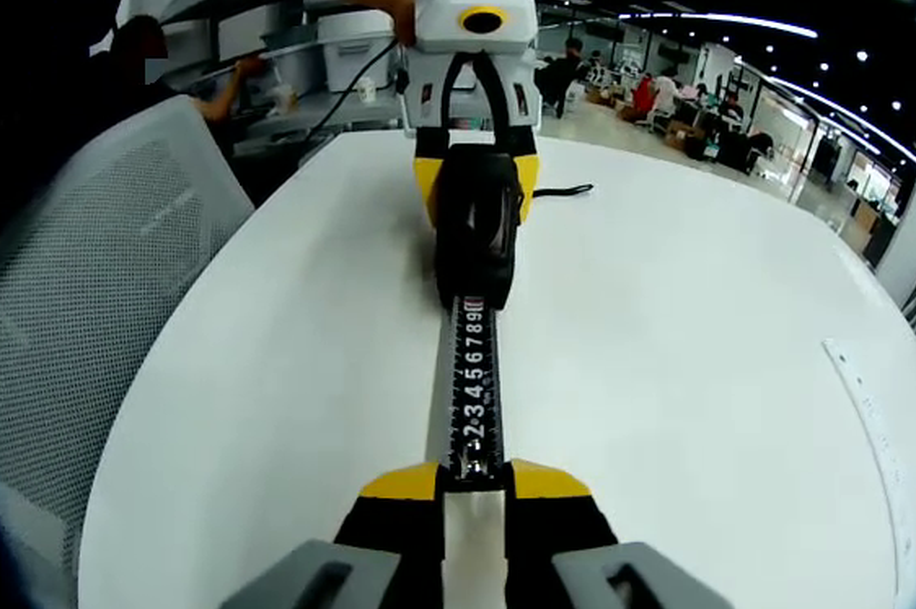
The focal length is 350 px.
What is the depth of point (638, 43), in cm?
396.9
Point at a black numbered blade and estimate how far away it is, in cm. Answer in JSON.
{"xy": [476, 424], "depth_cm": 13.2}
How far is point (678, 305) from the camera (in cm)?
23.3
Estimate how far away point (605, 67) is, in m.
4.30
